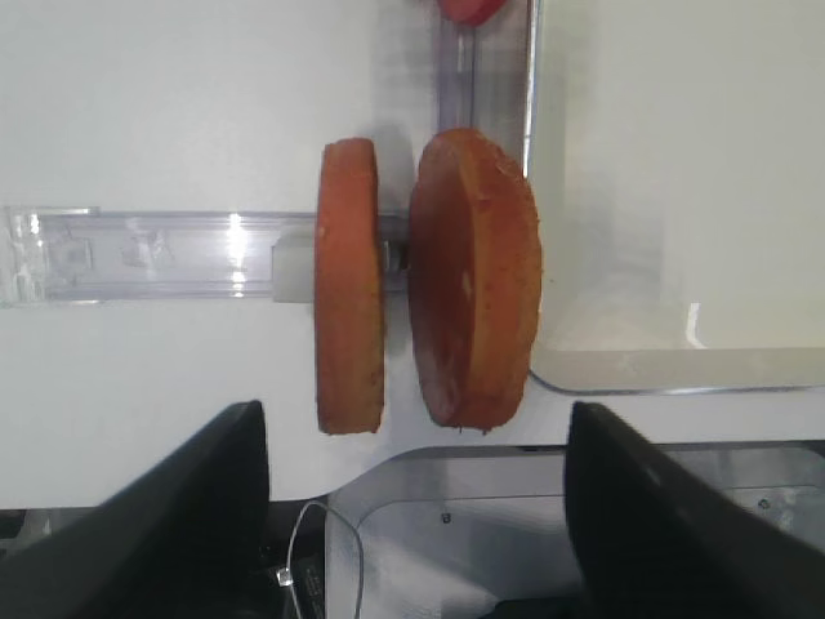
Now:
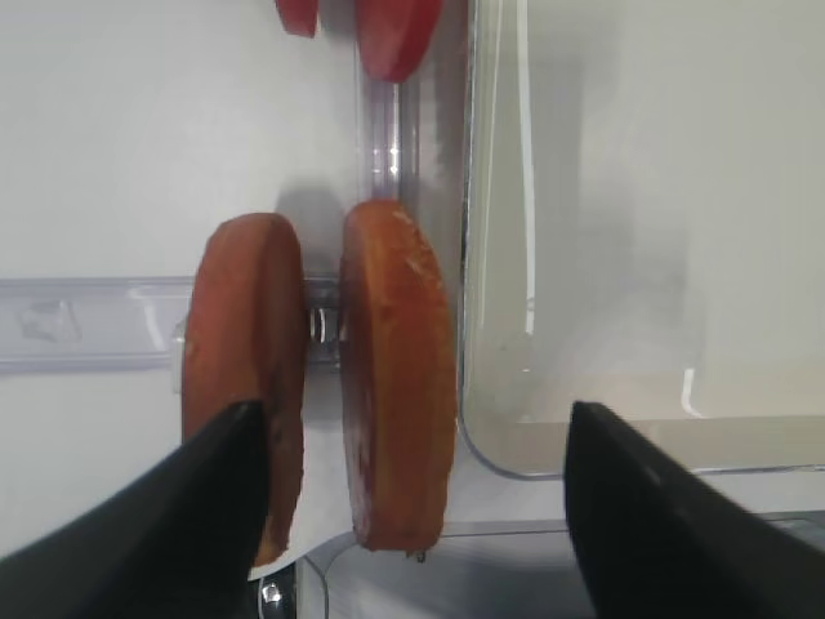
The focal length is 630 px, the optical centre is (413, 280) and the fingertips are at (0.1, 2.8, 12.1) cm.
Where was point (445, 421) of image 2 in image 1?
[533, 295]
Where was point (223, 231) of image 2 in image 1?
[334, 147]
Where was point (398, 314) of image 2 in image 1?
[493, 205]
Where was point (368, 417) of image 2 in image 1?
[464, 298]
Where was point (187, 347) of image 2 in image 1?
[319, 231]
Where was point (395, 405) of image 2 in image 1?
[492, 280]
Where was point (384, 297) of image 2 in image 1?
[480, 193]
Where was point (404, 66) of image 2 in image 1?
[487, 9]
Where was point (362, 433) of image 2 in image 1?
[447, 326]
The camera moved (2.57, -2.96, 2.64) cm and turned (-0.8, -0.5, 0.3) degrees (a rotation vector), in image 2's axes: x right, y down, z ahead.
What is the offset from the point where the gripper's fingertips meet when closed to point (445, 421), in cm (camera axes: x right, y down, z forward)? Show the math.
In image 1: (533, 295)
Lens distortion: small
With the camera's turn undone = (533, 295) rotated by (0.8, 0.5, -0.3) degrees = (539, 286)
Parallax in y = 286 - 421 = -135 px
Pixels from centre = 286 - 280 = 6 px
Depth = (focal length * move down - pixels from centre * move ahead) / parallax = (630 * (-2.96) - 6 * 2.64) / (-135) = (-1864.8 - 15.84) / (-135) = -1880.64 / (-135) = 13.9 cm
Right of the camera = (x - centre x) * depth / focal length = (445 - 413) * 13.9 / 630 = 0.7 cm
Down from the camera = (y - centre y) * depth / focal length = (421 - 280) * 13.9 / 630 = 3.1 cm
Offset = (right, down, depth) - fingertips = (0.7, 3.1, 13.9) - (0.1, 2.8, 12.1) = (0.6, 0.3, 1.8) cm
Between the fingers? no
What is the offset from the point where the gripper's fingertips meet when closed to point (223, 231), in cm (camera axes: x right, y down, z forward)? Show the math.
In image 1: (334, 147)
Lens distortion: small
With the camera's turn undone = (334, 147) rotated by (0.8, 0.5, -0.3) degrees = (339, 138)
Parallax in x = 339 - 223 = 116 px
Pixels from centre = 339 - 413 = -74 px
Depth = (focal length * move right - pixels from centre * move ahead) / parallax = (630 * 2.57 - (-74) * 2.64) / 116 = (1619.1 - (-195.36)) / 116 = 1814.46 / 116 = 15.6 cm
Right of the camera = (x - centre x) * depth / focal length = (223 - 413) * 15.6 / 630 = -4.7 cm
Down from the camera = (y - centre y) * depth / focal length = (231 - 280) * 15.6 / 630 = -1.2 cm
Offset = (right, down, depth) - fingertips = (-4.7, -1.2, 15.6) - (0.1, 2.8, 12.1) = (-4.8, -4.0, 3.5) cm
Between the fingers? no
